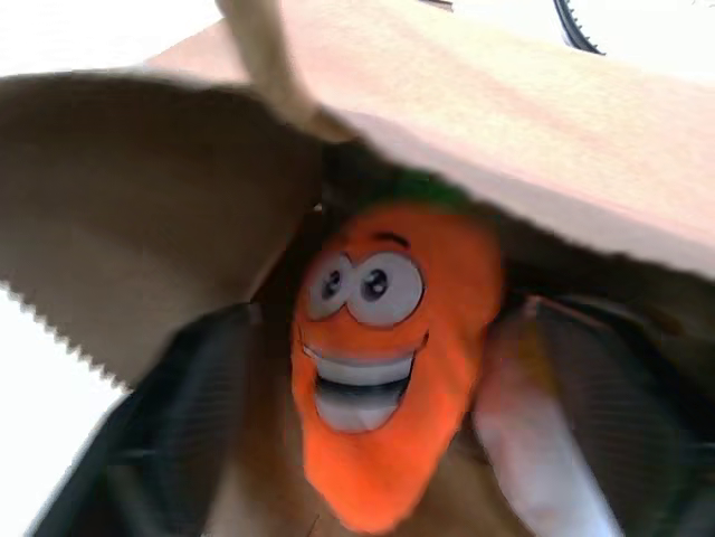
> whats closer to the camera the spot at (652,363) or the spot at (421,274)
spot at (652,363)
> Less than 12 cm between the lens and the spot at (213,374)? Write 1 for yes and 0 for no.
1
> Give me the depth of the spot at (668,366). (in centimetres) Just the number.
6.6
> How far is the spot at (665,418) from where the picture was taken in centimetres? Just the number.
6.3
> Give me the depth of the spot at (606,493). (in centimetres) Just the number.
6.8
> quick q: the spot at (618,518) under 8.6 cm from the cam? Write 1 for yes and 0 for no.
1
